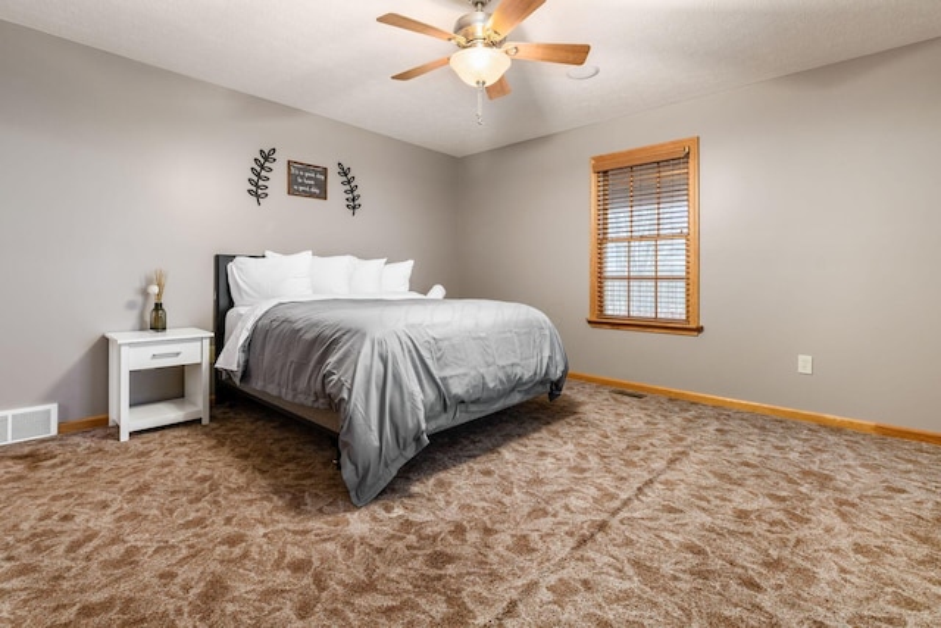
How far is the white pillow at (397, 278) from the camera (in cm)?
423.0
